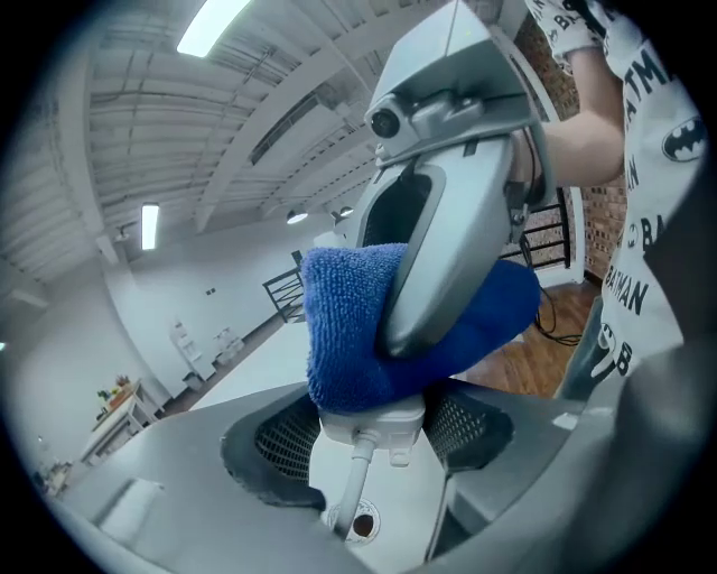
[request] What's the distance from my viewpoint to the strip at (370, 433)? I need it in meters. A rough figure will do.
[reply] ~0.05 meters
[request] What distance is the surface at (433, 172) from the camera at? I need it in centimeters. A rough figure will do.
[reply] ~8 centimeters
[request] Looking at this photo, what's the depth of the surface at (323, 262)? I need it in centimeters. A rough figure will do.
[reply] ~7 centimeters
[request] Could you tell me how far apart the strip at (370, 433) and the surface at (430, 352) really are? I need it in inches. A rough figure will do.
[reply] ~2 inches
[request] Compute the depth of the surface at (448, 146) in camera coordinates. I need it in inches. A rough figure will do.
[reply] ~3 inches
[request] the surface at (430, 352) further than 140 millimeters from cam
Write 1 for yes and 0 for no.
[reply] 0
